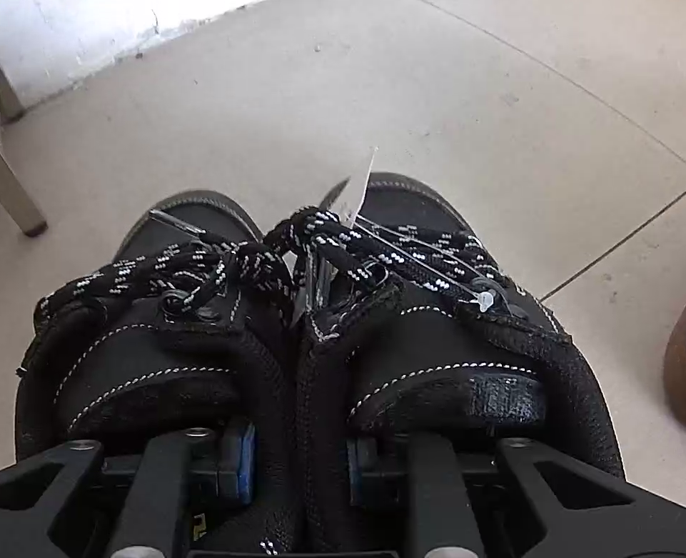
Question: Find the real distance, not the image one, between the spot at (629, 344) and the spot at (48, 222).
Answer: I'd say 13.7 in.

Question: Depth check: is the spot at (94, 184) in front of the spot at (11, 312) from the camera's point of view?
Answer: no

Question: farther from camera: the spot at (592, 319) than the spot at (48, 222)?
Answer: no

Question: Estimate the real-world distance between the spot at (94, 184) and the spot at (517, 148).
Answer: About 10.8 in.

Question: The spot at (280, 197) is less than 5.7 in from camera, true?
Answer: no

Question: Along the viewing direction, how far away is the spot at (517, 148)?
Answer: 12.1 in.

